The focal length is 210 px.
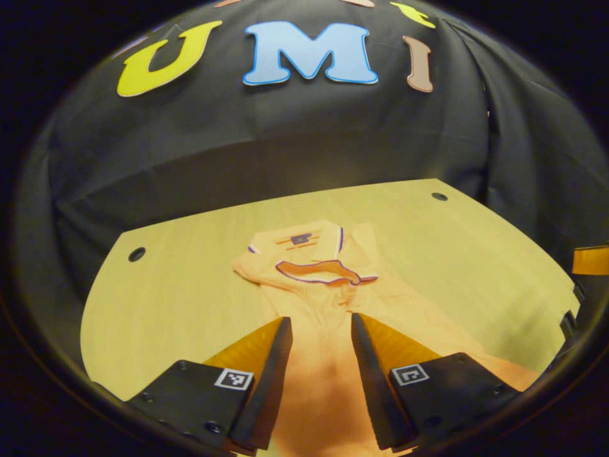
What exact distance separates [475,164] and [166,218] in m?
1.211

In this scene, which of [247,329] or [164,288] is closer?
[247,329]

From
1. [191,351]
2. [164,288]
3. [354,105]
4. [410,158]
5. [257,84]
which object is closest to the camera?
[191,351]

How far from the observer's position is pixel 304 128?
1.602 feet

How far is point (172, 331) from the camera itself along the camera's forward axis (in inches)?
8.57

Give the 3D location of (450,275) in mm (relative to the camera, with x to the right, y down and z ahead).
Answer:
(253, 93, 279)

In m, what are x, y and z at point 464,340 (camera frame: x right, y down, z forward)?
(0.210, 0.170, 0.165)

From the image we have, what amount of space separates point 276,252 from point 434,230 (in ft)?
1.146

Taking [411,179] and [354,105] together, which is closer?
[354,105]

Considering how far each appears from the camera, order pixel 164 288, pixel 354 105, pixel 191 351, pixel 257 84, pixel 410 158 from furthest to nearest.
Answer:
1. pixel 410 158
2. pixel 354 105
3. pixel 257 84
4. pixel 164 288
5. pixel 191 351

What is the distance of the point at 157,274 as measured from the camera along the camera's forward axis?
31.8cm

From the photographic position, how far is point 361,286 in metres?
0.269

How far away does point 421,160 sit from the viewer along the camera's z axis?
62.0 centimetres

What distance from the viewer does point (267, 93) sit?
1.368 feet

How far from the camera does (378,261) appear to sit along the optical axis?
305mm

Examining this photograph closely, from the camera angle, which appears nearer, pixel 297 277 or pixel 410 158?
pixel 297 277

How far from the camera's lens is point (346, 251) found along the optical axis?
337 millimetres

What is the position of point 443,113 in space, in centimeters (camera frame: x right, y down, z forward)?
(52.2, -51.0, 52.3)

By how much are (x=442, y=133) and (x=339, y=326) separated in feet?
2.693

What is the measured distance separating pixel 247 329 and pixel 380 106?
0.705 metres

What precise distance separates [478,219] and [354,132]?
465 millimetres

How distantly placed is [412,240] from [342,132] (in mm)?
386

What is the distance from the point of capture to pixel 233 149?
475mm
